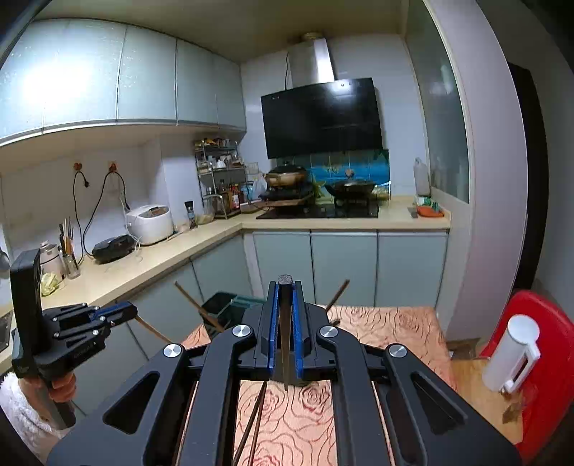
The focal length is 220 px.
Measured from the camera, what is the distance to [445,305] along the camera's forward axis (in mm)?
843

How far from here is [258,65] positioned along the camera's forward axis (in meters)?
1.478

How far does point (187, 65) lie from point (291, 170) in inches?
41.39

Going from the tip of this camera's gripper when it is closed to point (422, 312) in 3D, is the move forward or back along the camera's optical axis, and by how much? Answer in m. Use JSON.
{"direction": "forward", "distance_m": 0.366}

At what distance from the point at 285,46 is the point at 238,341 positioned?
2.011m

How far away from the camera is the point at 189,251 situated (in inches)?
37.74

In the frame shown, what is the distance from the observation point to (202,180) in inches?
59.78

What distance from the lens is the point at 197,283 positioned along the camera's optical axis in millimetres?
1017

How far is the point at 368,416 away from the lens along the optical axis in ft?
0.128

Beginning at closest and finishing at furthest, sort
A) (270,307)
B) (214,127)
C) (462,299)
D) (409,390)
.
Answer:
(409,390)
(270,307)
(462,299)
(214,127)

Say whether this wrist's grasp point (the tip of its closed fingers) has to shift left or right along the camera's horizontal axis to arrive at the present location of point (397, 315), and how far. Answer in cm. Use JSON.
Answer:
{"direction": "right", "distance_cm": 30.1}

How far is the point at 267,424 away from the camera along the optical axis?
279mm

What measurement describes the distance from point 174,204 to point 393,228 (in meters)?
1.304

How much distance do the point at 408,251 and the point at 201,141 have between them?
1.490 m

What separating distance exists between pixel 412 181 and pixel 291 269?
41.59 inches

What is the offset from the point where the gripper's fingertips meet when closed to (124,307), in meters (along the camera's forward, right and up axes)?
(0.064, -0.186, -0.047)

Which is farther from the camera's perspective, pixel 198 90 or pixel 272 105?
pixel 272 105

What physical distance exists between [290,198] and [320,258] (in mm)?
408

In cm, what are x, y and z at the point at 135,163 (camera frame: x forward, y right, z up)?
(123.7, -105.3, 50.3)

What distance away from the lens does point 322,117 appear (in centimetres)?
135.2

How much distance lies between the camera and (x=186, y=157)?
4.480ft

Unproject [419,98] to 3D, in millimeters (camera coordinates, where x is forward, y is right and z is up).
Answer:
(1121, 951, 963)

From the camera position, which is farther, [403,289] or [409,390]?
[403,289]

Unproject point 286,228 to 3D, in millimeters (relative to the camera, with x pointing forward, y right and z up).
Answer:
(1241, 9, 34)

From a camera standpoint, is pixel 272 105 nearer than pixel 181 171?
No

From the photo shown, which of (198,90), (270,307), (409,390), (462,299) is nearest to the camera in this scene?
(409,390)

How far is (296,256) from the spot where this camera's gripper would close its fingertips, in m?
1.146
